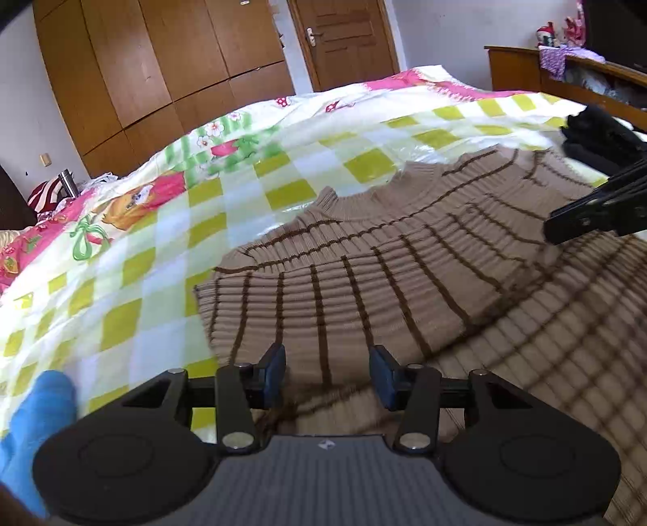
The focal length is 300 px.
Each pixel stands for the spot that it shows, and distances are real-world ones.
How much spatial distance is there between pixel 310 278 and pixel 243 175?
28.2cm

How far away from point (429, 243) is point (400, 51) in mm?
3057

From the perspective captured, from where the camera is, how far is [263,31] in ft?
4.929

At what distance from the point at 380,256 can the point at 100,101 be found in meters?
2.305

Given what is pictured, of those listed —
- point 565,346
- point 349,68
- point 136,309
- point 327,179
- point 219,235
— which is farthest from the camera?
point 349,68

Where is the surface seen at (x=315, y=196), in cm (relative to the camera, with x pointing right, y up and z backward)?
(-1.2, 10.1, -34.9)

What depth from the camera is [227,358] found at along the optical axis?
192 millimetres

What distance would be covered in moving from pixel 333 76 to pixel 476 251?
275.0 cm

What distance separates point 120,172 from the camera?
5.698ft

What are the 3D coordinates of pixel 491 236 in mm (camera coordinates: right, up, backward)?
(140, 38, -225)

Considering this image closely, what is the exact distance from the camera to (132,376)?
205mm

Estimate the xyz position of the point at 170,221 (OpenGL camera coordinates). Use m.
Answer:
(-0.228, 0.088, -0.396)

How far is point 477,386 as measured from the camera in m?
0.081

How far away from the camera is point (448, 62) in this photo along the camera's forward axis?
181.7cm

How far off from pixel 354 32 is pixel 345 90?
6.984ft

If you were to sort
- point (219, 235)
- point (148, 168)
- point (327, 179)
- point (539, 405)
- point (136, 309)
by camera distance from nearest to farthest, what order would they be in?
point (539, 405)
point (136, 309)
point (219, 235)
point (327, 179)
point (148, 168)

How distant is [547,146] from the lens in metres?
0.327

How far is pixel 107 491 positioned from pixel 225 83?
2.228 metres

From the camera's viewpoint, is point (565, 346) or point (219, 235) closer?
point (565, 346)

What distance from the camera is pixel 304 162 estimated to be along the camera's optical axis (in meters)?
0.417

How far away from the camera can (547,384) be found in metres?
0.131

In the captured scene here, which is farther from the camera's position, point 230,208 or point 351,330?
point 230,208
